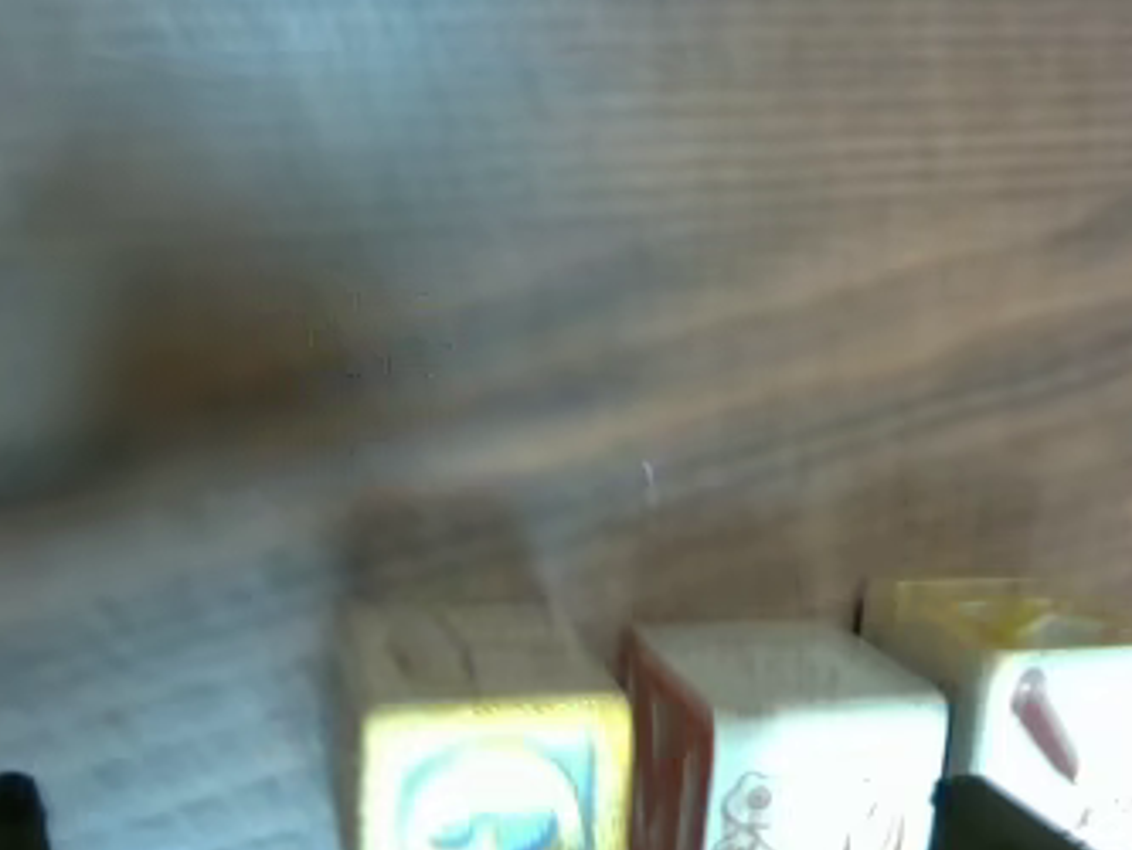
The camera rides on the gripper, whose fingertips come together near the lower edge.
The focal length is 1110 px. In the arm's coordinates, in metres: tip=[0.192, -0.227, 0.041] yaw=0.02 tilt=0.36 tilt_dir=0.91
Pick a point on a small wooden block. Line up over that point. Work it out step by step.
Small wooden block: pixel (494, 736)
Going straight down, the gripper lands at: (415, 733)
Gap right in the picture ≈ 0.009 m
Gap up in the picture ≈ -0.001 m
Picture right, in the arm's axes = (cos(yaw), sin(yaw)) = (cos(0.02), sin(0.02)) = (1.000, 0.020)
Picture up, in the arm's axes = (-sin(yaw), cos(yaw)) = (-0.020, 1.000)
Move = gap right · picture right + gap up · picture up = 0.009 · (1.000, 0.020) + (-0.001) · (-0.020, 1.000) = (0.009, -0.001) m
Goal = tip + move = (0.192, -0.227) + (0.009, -0.001) = (0.201, -0.228) m
Distance to move = √(0.009² + (-0.001)²) = 0.009 m
Lined up before the move (within 0.02 m)? 0.009 < 0.02, so yes
